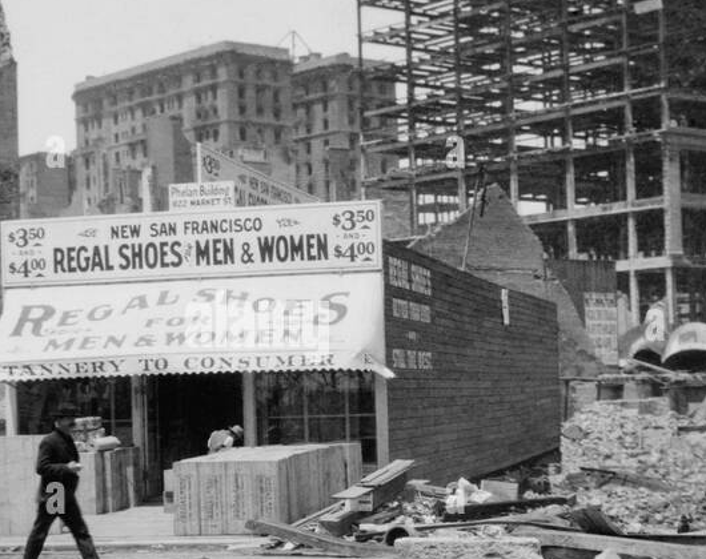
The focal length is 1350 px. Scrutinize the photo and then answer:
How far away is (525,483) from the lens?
1036 inches

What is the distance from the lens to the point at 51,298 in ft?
67.0

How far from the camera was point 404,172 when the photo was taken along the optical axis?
249 feet

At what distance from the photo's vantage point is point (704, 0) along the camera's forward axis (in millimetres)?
64283

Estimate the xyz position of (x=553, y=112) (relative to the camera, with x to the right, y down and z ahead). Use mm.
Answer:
(9968, -8296, 69642)

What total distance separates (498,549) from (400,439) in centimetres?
694

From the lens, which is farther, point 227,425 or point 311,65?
point 311,65

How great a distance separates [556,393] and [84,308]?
18.9 metres

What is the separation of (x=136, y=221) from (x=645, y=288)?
54.8 m

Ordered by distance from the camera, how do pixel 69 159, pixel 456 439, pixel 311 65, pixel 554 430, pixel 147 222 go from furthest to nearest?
pixel 311 65 > pixel 69 159 > pixel 554 430 > pixel 456 439 > pixel 147 222

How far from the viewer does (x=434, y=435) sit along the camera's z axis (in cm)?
2269

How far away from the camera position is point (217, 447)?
1916 cm

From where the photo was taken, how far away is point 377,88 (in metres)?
80.7

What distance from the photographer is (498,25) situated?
7012cm

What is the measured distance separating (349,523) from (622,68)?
56.3 metres

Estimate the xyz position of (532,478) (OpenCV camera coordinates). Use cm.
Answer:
(387, 431, 2939)

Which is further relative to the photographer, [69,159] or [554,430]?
[69,159]

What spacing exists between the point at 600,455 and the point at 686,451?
212cm

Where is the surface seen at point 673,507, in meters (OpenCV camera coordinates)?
(4.61, 3.30, 19.72)

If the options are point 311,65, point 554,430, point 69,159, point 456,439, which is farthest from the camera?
point 311,65

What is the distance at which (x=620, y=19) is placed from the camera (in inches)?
2560

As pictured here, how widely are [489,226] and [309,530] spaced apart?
25.6 m
